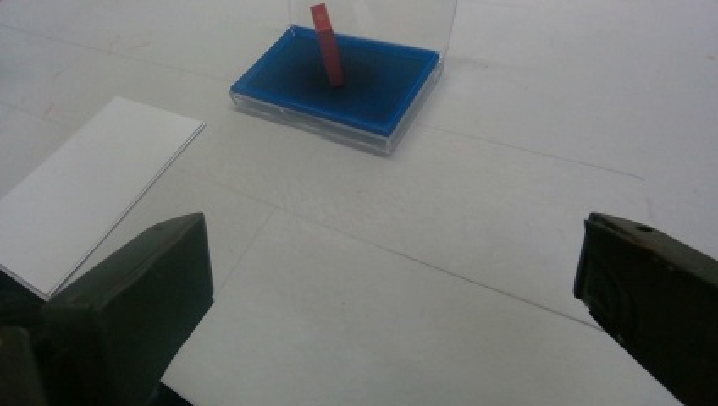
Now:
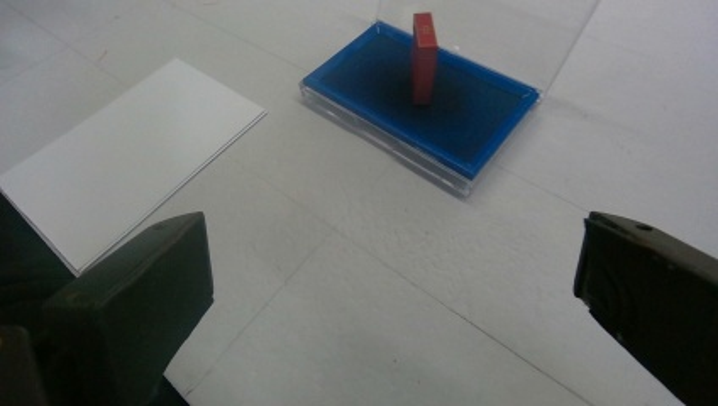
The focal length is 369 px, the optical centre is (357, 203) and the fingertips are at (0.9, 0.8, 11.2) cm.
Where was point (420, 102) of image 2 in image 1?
[336, 83]
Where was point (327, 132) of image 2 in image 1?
[261, 129]
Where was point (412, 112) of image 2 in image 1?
[330, 93]
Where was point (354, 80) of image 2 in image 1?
[277, 78]
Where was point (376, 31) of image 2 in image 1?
[292, 34]
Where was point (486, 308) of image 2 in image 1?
[419, 241]
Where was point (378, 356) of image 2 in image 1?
[328, 302]
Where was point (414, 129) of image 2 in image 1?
[334, 107]
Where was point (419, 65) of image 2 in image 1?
[324, 50]
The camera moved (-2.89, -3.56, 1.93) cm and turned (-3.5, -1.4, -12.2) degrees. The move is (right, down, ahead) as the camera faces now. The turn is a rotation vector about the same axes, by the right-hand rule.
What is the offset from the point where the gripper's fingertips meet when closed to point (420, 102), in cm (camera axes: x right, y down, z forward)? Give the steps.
Same point in image 1: (336, 83)
Lens distortion: small
With the camera's turn undone = (336, 83) rotated by (3.5, 1.4, 12.2) degrees = (373, 57)
Shift in x = 373 - 420 = -47 px
Pixels from centre = 373 - 357 = 16 px
Depth = (focal length * move right - pixels from centre * move ahead) / shift = (369 * (-2.89) - 16 * 1.93) / (-47) = (-1066.41 - 30.88) / (-47) = -1097.29 / (-47) = 23.3 cm
Right of the camera = (x - centre x) * depth / focal length = (420 - 357) * 23.3 / 369 = 4.0 cm
Down from the camera = (y - centre y) * depth / focal length = (102 - 203) * 23.3 / 369 = -6.4 cm
From the fingertips = (right, down, depth) - fingertips = (4.0, -6.4, 23.3) - (0.9, 0.8, 11.2) = (3.1, -7.2, 12.1) cm
Is that point where the fingertips would close? no
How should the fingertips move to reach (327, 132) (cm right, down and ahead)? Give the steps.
Same point in image 1: (261, 129)
Lens distortion: small
With the camera's turn undone = (261, 129) rotated by (3.5, 1.4, 12.2) degrees = (289, 88)
Shift in y = 88 - 132 = -44 px
Pixels from centre = 88 - 203 = -115 px
Depth = (focal length * move down - pixels from centre * move ahead) / shift = (369 * (-3.56) - (-115) * 1.93) / (-44) = (-1313.64 - (-221.95)) / (-44) = -1091.69 / (-44) = 24.8 cm
Right of the camera = (x - centre x) * depth / focal length = (327 - 357) * 24.8 / 369 = -2.0 cm
Down from the camera = (y - centre y) * depth / focal length = (132 - 203) * 24.8 / 369 = -4.8 cm
From the fingertips = (right, down, depth) - fingertips = (-2.0, -4.8, 24.8) - (0.9, 0.8, 11.2) = (-2.9, -5.6, 13.6) cm
Is that point where the fingertips would close? no
